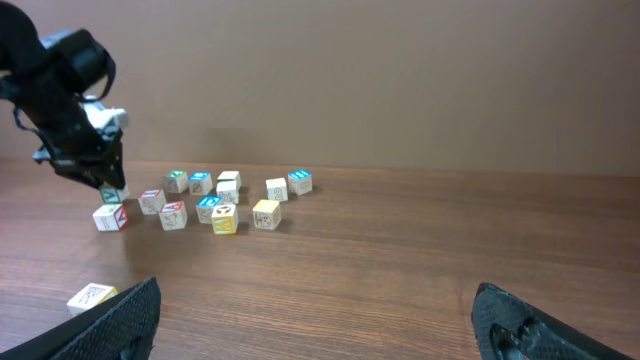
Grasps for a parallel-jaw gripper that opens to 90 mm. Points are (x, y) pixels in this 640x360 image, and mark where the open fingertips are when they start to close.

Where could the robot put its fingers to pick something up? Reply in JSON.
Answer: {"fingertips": [[257, 232], [282, 210]]}

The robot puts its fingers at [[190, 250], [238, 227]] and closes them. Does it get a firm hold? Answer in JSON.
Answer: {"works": false, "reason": "finger_hits_object"}

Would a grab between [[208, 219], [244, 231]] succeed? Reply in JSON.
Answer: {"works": false, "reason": "finger_hits_object"}

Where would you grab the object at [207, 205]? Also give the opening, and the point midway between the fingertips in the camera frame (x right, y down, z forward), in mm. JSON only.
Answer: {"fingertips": [[196, 231], [252, 214]], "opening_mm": 80, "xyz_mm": [-131, 62, 463]}

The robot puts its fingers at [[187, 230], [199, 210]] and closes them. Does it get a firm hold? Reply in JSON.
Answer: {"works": false, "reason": "slips"}

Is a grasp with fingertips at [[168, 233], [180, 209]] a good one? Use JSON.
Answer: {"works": true}

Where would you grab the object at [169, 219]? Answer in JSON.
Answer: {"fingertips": [[174, 231], [191, 210]]}

